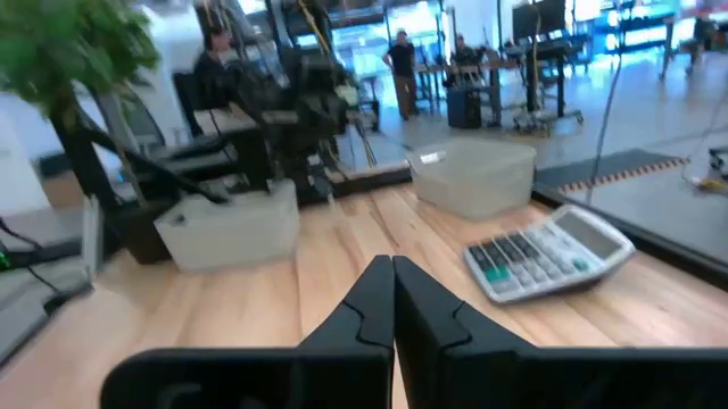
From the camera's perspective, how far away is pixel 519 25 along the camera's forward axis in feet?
14.055

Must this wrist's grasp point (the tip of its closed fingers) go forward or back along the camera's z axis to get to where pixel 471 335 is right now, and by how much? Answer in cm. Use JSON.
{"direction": "back", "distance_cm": 4.7}

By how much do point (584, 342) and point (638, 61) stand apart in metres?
5.900

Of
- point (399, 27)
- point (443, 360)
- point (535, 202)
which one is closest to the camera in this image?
point (443, 360)

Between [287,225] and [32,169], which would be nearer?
[287,225]

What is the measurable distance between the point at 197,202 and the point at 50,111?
23.5 cm

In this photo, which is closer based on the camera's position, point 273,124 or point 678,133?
point 273,124

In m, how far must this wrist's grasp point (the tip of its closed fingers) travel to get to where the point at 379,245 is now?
0.430

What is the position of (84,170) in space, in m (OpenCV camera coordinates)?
(-0.487, -0.065, 0.639)

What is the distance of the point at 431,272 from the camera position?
0.450 meters

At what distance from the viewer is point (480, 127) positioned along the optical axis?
4.844m

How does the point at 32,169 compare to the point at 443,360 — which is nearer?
the point at 443,360

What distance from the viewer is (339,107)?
0.535 meters

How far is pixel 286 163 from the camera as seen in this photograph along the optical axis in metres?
0.704

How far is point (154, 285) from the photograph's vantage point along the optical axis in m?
0.537

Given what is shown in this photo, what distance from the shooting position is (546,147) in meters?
3.958

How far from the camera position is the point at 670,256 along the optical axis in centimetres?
38.4

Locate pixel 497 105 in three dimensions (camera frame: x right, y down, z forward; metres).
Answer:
(1.773, -1.354, 4.808)

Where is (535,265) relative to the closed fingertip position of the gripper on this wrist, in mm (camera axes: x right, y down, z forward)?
(174, 42, 281)

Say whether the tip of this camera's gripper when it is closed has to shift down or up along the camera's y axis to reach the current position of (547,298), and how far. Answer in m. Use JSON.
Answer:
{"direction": "down", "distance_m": 0.072}

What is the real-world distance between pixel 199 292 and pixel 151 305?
0.062 meters

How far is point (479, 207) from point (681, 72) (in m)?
6.110

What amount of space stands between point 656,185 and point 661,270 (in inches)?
118.74

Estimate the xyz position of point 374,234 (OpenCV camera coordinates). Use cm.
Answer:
(1.9, 4.1, 57.3)

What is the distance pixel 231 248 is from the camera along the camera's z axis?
1.729 ft

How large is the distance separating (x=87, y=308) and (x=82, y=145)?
28.5cm

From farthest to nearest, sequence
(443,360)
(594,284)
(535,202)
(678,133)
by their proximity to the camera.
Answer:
(678,133) > (535,202) > (594,284) > (443,360)
